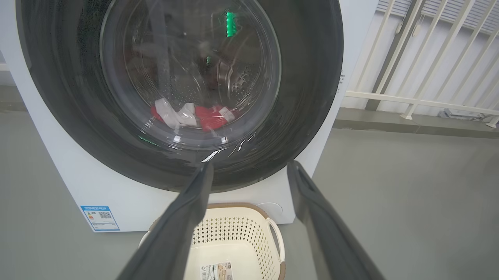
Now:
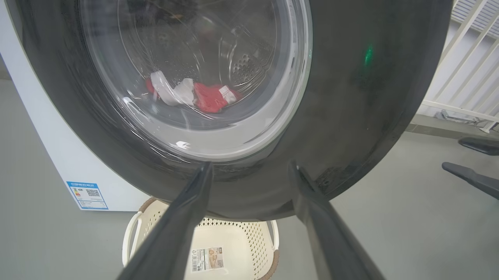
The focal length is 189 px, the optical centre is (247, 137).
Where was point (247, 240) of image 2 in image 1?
[255, 253]
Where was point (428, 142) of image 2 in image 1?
[434, 141]
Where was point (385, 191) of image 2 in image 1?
[393, 195]
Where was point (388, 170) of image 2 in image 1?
[395, 174]
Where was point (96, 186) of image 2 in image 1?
[107, 208]
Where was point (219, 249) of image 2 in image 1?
[228, 264]
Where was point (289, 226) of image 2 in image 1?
[296, 238]
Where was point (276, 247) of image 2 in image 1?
[283, 259]
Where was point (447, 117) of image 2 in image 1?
[451, 115]
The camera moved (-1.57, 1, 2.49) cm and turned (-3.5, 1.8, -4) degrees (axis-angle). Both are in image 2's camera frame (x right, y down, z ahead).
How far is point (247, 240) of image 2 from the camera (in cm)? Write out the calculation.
Match in image 1: (255, 253)
Lens distortion: small
Without the rotation = (255, 253) rotated by (3.5, -1.8, 4) degrees = (241, 238)
Parallax in x = 241 − 247 = -6 px, too small to triangulate
Estimated depth ≈ 52.0 cm
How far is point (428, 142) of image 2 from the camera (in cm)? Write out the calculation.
Match in image 1: (434, 141)
Lens distortion: too large to triangulate
Estimated depth ≈ 128.6 cm
